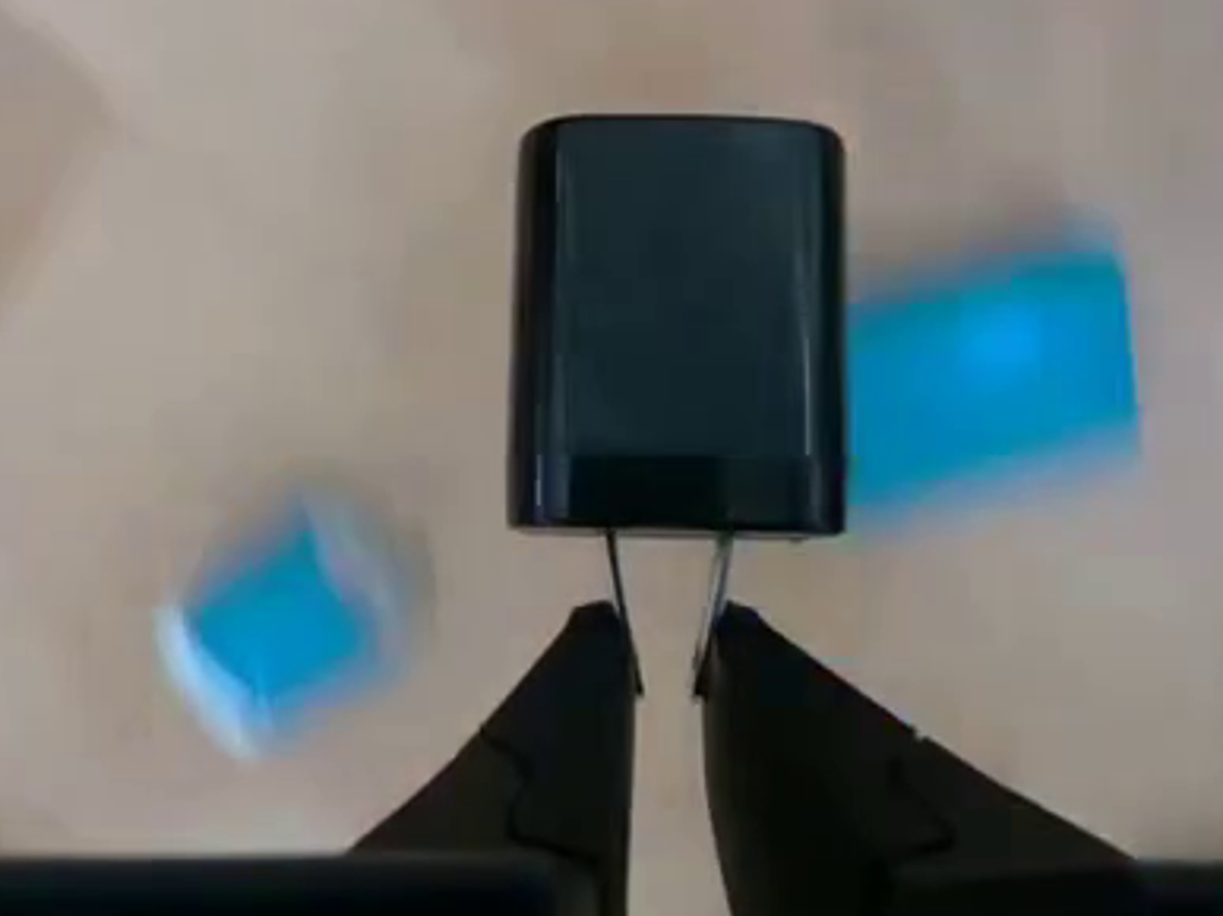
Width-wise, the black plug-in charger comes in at 1.1 in.
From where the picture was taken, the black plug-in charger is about 3.5 in away.
